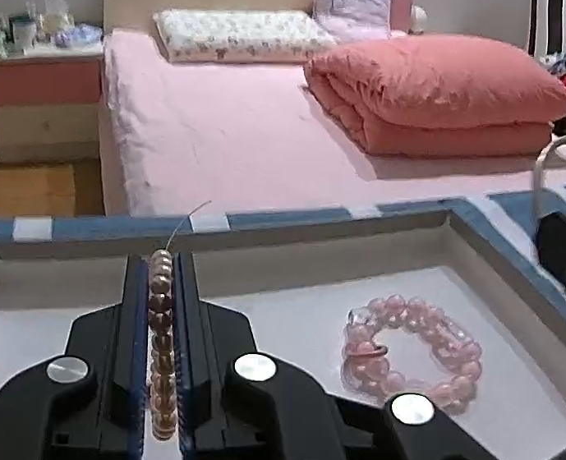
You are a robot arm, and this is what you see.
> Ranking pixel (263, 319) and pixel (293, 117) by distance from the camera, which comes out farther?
pixel (293, 117)
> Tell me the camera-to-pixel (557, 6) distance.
2.21 m
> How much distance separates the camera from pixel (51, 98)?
1.70 m
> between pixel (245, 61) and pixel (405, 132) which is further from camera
pixel (245, 61)
